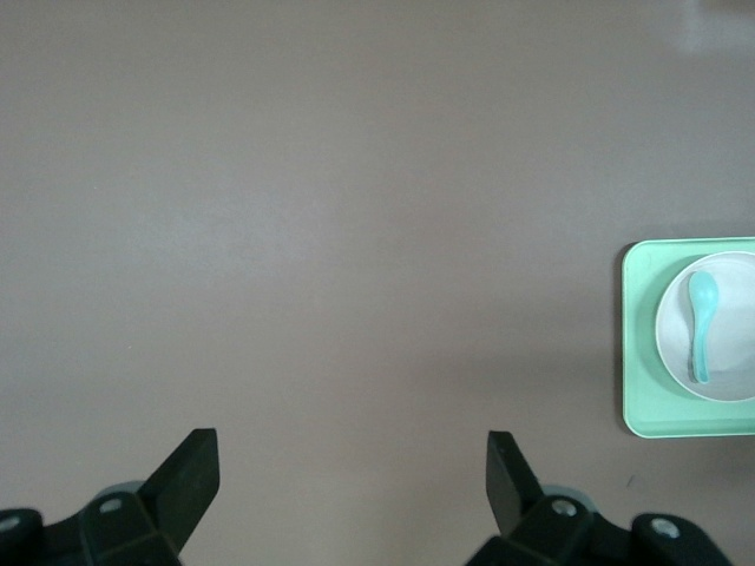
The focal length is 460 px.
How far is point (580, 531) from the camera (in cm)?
9.7
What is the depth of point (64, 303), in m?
0.607
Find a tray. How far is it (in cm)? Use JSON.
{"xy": [662, 409], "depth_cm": 61.4}
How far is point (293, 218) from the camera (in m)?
0.604
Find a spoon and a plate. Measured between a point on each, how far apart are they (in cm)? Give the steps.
Spoon: pixel (703, 289), depth ≈ 59.3 cm
Plate: pixel (729, 344), depth ≈ 60.1 cm
Gap across the image ≈ 8.4 cm
Depth gap = 60.1 - 59.3 = 0.8 cm
Total distance = √(gap across the image² + depth gap²) = √(8.4² + 0.8²) = 8.4 cm
